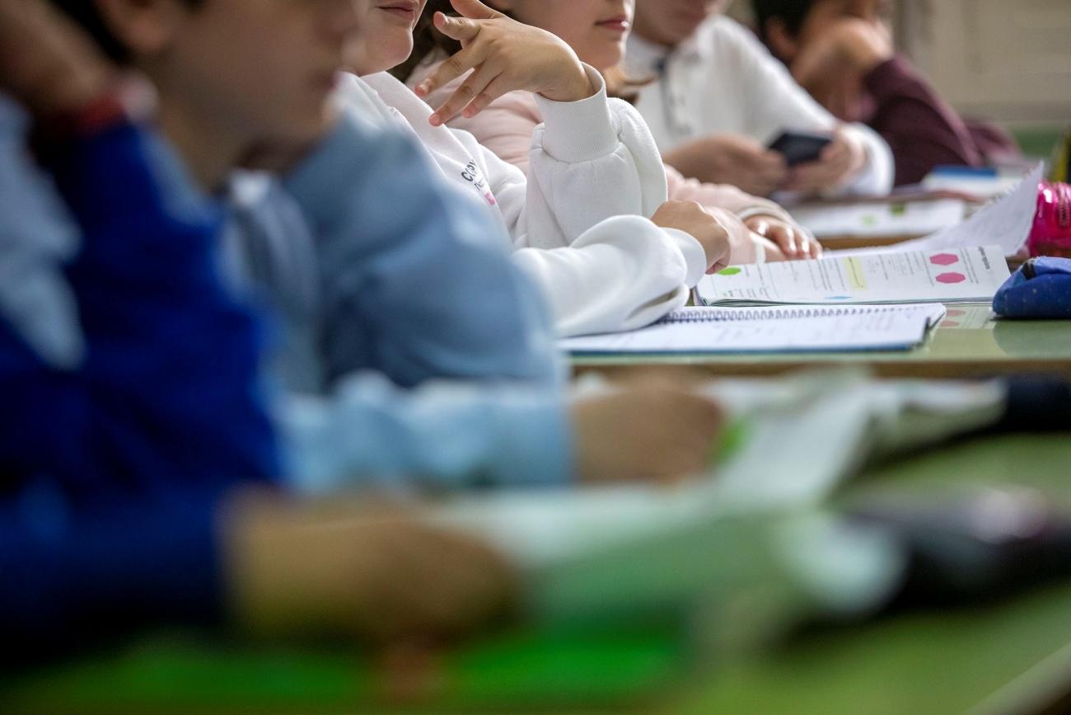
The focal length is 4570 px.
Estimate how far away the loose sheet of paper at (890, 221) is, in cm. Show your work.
Opposite edges: (797, 221), (964, 215)
Real size: about 17.9 cm
Apparent size = sqrt((964 - 797)^2 + (221 - 215)^2) = 167 px
Depth = focal length * real size / apparent size = 4570 * 17.9 / 167 = 489.8 cm
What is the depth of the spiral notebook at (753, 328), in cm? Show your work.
Opposite edges: (564, 340), (925, 337)
Real size: about 30.1 cm
Apparent size = sqrt((925 - 564)^2 + (340 - 337)^2) = 361 px
Depth = focal length * real size / apparent size = 4570 * 30.1 / 361 = 381.0 cm
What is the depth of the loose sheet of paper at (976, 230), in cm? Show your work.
Opposite edges: (834, 255), (1044, 162)
Real size: about 21.7 cm
Apparent size = sqrt((1044 - 834)^2 + (255 - 162)^2) = 230 px
Depth = focal length * real size / apparent size = 4570 * 21.7 / 230 = 431.2 cm
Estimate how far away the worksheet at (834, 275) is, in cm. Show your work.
Opposite edges: (699, 281), (1009, 273)
Real size: about 27.8 cm
Apparent size = sqrt((1009 - 699)^2 + (281 - 273)^2) = 310 px
Depth = focal length * real size / apparent size = 4570 * 27.8 / 310 = 409.8 cm
